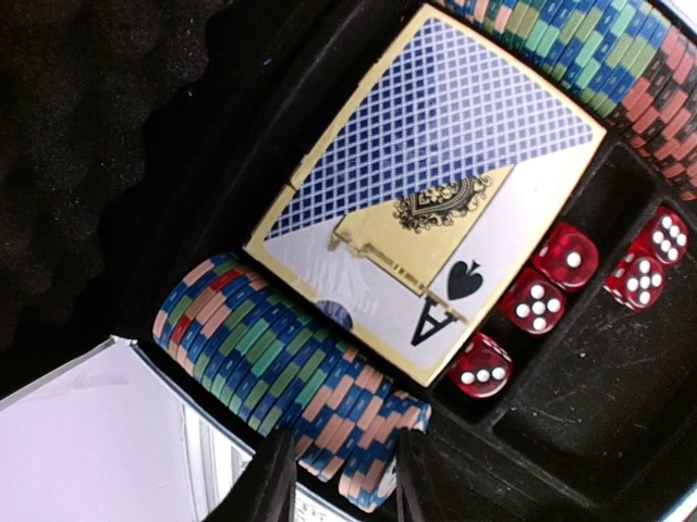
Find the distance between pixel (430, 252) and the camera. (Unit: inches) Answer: 3.7 in
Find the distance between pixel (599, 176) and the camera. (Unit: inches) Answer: 3.8 in
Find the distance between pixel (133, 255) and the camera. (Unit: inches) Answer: 3.8 in
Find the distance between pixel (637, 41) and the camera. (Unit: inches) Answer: 2.4 in
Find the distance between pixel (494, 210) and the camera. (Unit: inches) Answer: 3.6 in
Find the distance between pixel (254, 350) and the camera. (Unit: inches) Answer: 3.6 in
